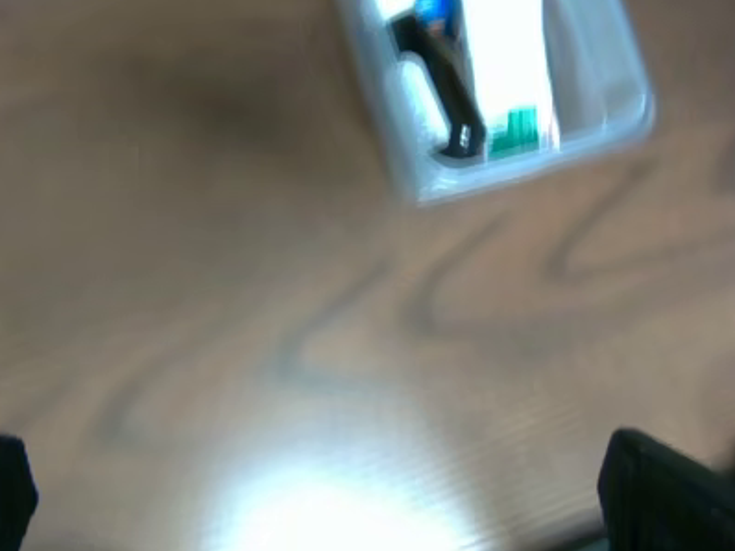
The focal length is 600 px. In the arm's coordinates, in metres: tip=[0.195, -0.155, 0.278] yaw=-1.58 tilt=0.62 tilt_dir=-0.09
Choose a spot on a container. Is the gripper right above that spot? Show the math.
Container: pixel (602, 93)
Going straight down, the gripper lands at: (273, 375)
Gap right in the image ≈ 0.191 m
Gap up in the image ≈ 0.169 m
Image right, in the arm's axes = (cos(yaw), sin(yaw)) = (cos(-1.58), sin(-1.58)) = (-0.009, -1.000)
Image up, in the arm's axes = (-sin(yaw), cos(yaw)) = (1.000, -0.009)
Move = gap right × image right + gap up × image up = 0.191 × (-0.009, -1.000) + 0.169 × (1.000, -0.009) = (0.167, -0.193) m
Goal = tip + move = (0.195, -0.155) + (0.167, -0.193) = (0.362, -0.348) m
Distance to move = √(0.167² + (-0.193)²) = 0.255 m
Lined up (within 0.02 m)? 0.255 ≥ 0.02, so no
